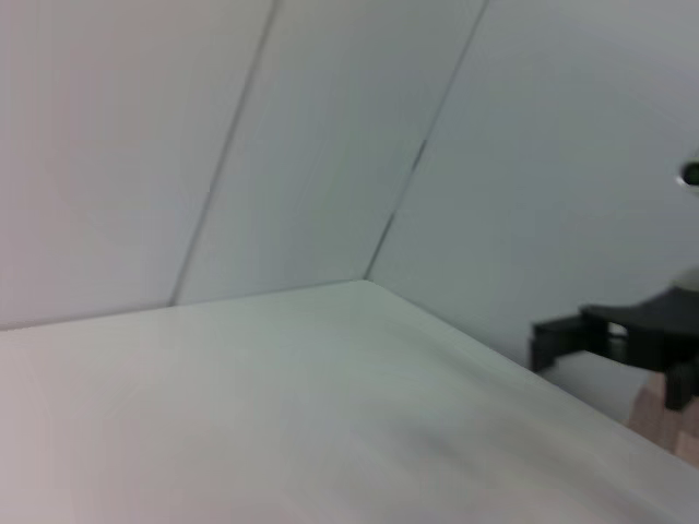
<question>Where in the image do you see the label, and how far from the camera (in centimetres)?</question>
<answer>no label in this image</answer>
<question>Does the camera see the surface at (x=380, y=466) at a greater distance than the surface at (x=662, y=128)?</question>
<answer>no</answer>
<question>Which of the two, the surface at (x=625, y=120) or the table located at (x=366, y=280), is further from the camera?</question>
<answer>the table located at (x=366, y=280)</answer>
